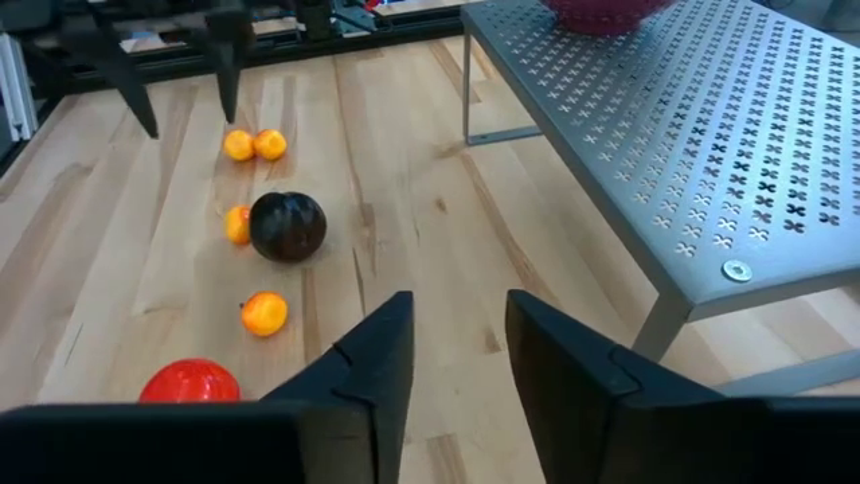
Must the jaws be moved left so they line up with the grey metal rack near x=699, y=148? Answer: No
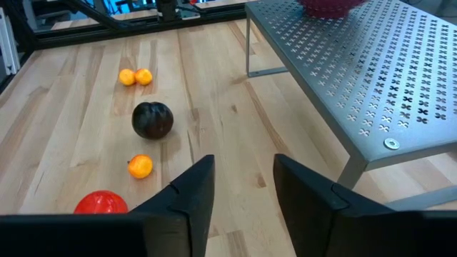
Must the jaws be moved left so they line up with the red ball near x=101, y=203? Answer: Yes
